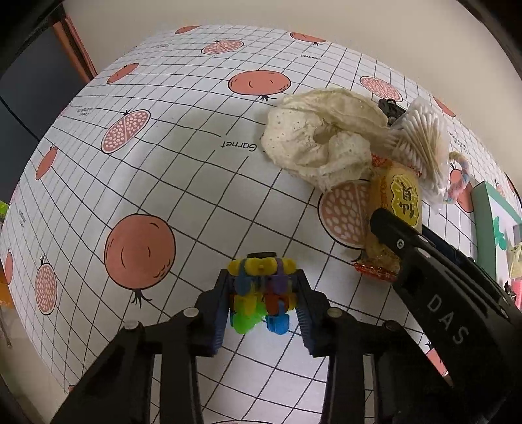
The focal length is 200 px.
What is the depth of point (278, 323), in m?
0.09
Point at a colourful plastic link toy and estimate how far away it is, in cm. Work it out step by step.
Position in the image: (263, 293)
Edge pixels: (230, 294), (295, 293)
Apparent size = sqrt((295 - 230)^2 + (294 - 293)^2) = 65 px
Actual size ≈ 3.3 cm
Distance from the camera = focal length * actual size / apparent size = 200 * 3.3 / 65 = 10.2 cm
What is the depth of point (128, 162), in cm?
16.0
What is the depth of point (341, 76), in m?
0.20
